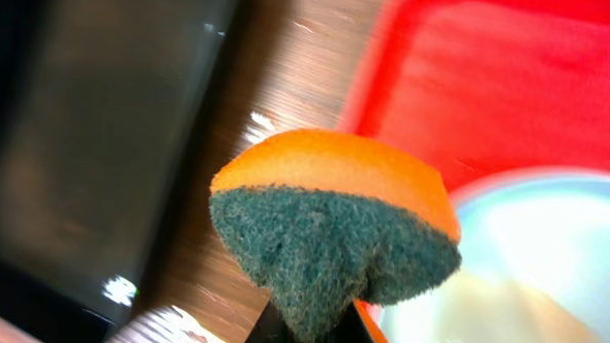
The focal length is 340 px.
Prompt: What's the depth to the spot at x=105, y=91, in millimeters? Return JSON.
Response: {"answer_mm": 243}

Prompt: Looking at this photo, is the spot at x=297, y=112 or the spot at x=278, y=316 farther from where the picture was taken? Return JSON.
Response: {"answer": "spot at x=297, y=112"}

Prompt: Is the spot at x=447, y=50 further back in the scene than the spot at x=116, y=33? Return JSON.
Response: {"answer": false}

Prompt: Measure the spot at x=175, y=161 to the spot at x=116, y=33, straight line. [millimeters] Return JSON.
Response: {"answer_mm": 108}

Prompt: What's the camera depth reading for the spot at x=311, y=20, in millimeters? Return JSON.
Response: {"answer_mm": 217}

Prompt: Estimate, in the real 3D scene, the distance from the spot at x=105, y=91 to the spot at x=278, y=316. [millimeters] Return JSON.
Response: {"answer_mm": 237}

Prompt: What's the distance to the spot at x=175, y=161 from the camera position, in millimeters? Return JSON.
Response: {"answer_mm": 224}

